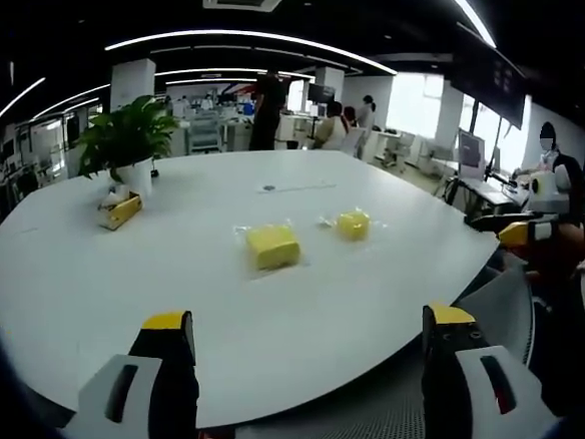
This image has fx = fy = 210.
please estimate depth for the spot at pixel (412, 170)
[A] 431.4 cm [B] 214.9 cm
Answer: [A]
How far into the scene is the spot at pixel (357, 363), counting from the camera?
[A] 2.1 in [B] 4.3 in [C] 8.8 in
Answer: [C]
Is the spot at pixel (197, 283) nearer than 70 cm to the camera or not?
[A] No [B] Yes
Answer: [B]
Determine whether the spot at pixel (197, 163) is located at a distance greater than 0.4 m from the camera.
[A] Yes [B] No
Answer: [A]
